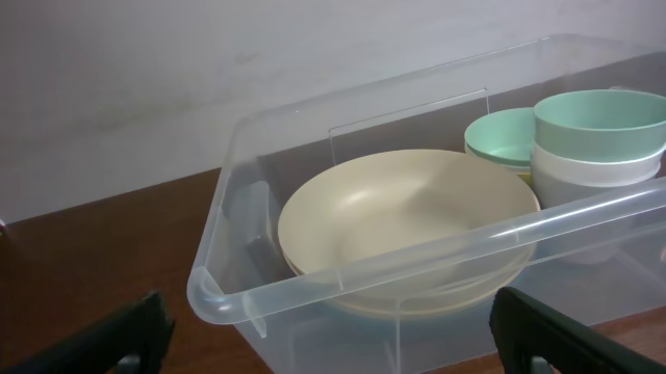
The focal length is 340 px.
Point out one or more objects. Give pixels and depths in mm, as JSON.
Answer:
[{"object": "cups", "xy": [598, 130], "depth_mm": 205}, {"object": "plate", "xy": [405, 213], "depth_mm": 341}]

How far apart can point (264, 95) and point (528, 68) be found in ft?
1.275

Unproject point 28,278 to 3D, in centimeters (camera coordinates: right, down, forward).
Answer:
(-40.8, 12.1, 44.6)

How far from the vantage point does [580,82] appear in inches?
14.47

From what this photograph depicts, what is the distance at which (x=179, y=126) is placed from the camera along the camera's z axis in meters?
0.577

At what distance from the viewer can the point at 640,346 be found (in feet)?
0.718

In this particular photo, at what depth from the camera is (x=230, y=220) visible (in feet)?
0.747

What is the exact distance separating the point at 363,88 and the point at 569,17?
0.465m

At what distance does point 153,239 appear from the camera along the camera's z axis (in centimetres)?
46.1

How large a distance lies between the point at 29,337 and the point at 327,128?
0.388 meters

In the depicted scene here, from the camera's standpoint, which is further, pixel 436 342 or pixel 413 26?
pixel 413 26

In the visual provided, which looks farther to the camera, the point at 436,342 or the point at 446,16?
the point at 446,16

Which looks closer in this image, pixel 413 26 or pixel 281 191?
pixel 281 191

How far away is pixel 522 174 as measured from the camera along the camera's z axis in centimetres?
29.3

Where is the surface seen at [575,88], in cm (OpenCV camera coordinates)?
(26.9, -11.1, 37.3)

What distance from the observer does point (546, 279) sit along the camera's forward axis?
0.209m

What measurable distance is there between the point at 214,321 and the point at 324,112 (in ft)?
0.904

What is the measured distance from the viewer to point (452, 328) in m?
0.210
